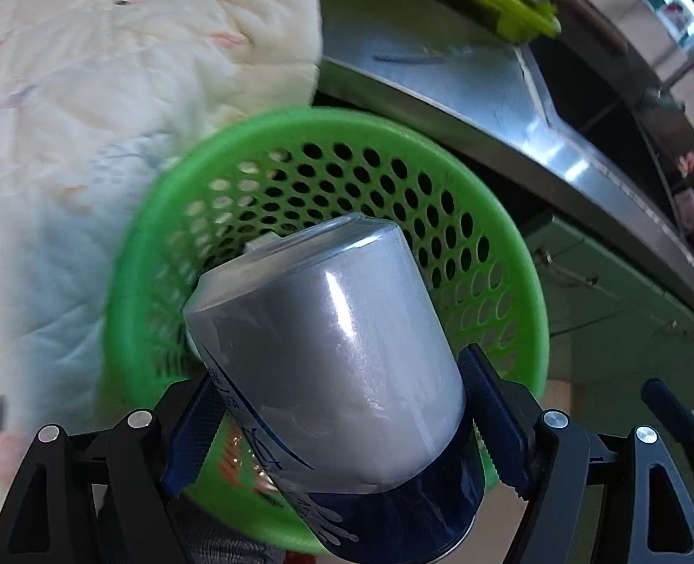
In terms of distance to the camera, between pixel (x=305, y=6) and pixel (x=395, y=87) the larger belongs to pixel (x=395, y=87).
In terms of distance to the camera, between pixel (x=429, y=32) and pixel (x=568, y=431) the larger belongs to pixel (x=429, y=32).
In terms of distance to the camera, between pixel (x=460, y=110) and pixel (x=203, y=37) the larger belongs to pixel (x=460, y=110).
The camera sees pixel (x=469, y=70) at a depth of 0.254 meters.
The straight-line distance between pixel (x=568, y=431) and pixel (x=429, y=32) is 0.328 meters.
